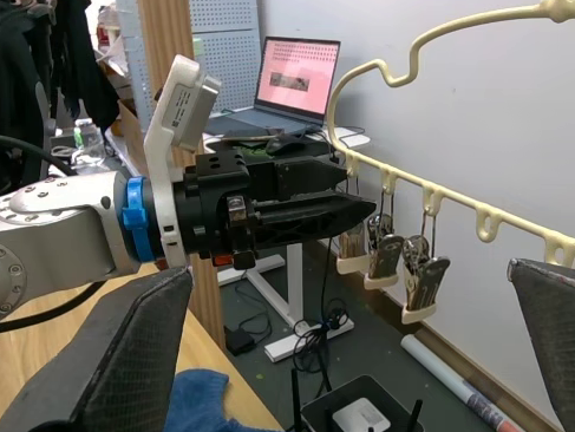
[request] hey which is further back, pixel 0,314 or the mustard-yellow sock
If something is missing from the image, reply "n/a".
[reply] n/a
